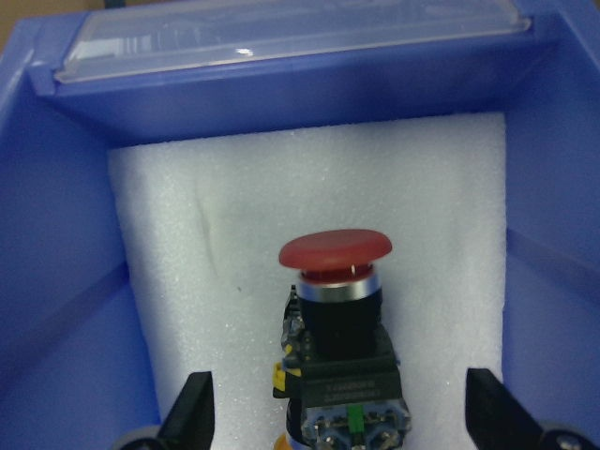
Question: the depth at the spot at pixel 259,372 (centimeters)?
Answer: 20.6 centimeters from the camera.

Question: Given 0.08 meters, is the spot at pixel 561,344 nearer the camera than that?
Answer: no

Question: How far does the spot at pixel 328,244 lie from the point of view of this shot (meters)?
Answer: Approximately 0.148 meters.

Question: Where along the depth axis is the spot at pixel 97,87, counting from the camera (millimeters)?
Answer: I'd say 147 millimeters.

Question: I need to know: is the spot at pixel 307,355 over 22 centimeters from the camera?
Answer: no

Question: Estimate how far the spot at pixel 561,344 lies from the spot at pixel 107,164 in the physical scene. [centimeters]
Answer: Looks like 19.4 centimeters.

